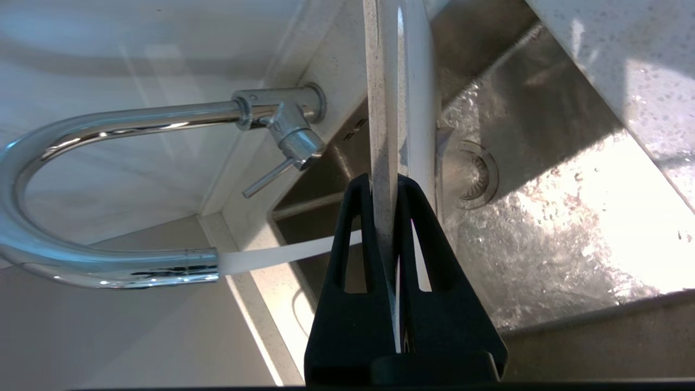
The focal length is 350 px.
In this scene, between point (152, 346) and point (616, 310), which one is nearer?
point (616, 310)

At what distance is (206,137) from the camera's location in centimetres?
51.5

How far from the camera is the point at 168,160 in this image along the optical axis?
1.719ft

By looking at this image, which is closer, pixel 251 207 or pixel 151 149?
pixel 151 149

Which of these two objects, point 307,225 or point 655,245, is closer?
point 655,245

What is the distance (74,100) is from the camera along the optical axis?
330 millimetres

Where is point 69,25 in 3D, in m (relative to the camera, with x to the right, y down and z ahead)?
(-0.216, -0.131, 0.265)

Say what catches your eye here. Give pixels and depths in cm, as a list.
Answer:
- small lever (269, 178): 57.0 cm

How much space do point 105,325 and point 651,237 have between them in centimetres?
83.1

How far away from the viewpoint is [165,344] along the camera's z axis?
0.647 meters

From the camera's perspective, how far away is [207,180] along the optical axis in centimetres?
64.6

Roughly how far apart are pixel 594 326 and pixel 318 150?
417mm

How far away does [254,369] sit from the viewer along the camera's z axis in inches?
27.88

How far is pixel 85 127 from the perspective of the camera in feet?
0.915

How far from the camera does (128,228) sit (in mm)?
669

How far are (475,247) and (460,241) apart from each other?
0.025 meters

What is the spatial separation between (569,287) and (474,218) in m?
0.156

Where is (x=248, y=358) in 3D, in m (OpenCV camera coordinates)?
(-0.208, 0.335, 0.711)
